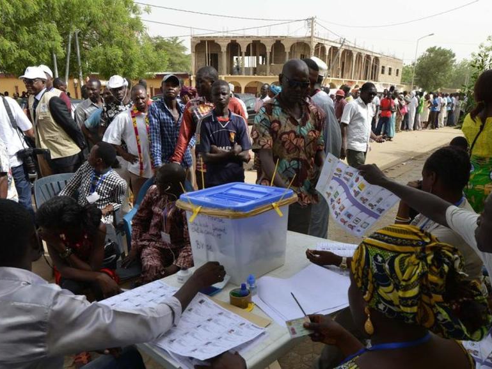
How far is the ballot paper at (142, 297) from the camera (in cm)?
170.9
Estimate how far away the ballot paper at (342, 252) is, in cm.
214.6
